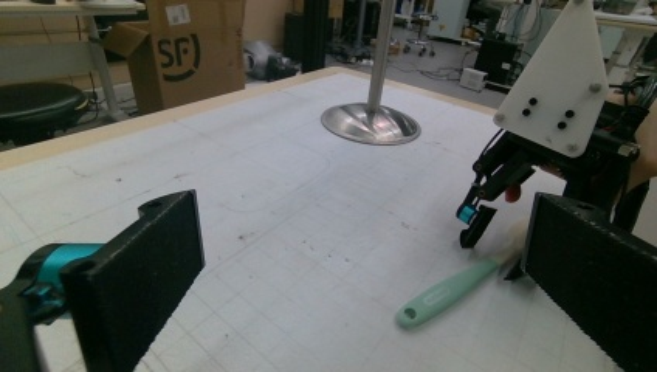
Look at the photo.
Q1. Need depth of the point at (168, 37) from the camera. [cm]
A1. Around 148.6 cm

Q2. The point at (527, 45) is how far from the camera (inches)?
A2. Around 122.9 in

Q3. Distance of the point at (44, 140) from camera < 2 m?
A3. Yes

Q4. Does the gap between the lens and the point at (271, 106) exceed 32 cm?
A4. Yes

